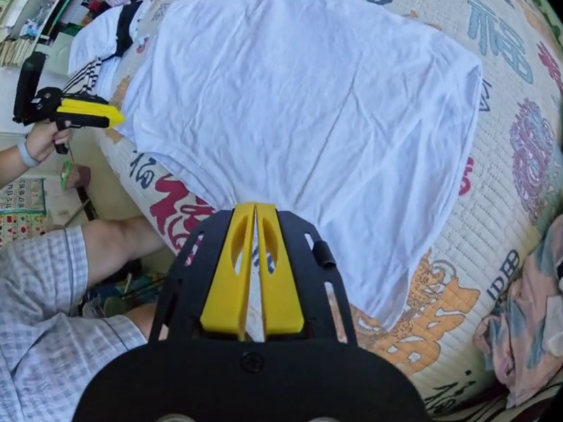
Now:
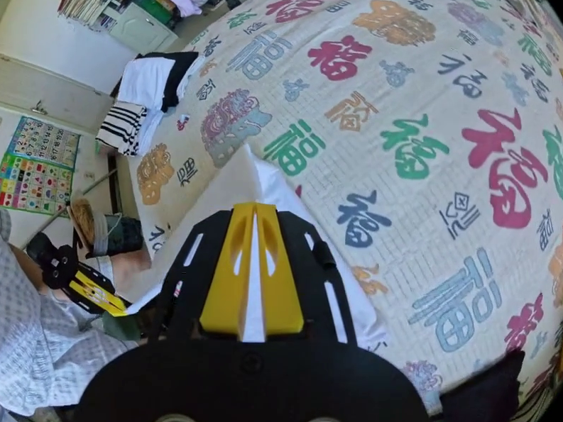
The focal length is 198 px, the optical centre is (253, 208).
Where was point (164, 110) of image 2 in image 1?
[119, 55]
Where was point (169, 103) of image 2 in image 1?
[123, 46]
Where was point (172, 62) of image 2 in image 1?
[121, 7]
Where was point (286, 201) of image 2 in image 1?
out of view
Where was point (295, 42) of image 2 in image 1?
out of view
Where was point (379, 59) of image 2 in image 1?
out of view
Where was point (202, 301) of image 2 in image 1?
on the gripper
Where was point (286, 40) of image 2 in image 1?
out of view
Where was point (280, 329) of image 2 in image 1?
on the gripper
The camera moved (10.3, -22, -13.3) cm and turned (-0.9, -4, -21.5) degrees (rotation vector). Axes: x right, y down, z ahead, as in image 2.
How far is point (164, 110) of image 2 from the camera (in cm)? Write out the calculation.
Same point in image 1: (119, 55)
Lens distortion: too large to triangulate
Depth ≈ 48.9 cm
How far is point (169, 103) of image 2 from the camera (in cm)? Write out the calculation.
Same point in image 1: (123, 46)
Lens distortion: too large to triangulate
Depth ≈ 47.7 cm
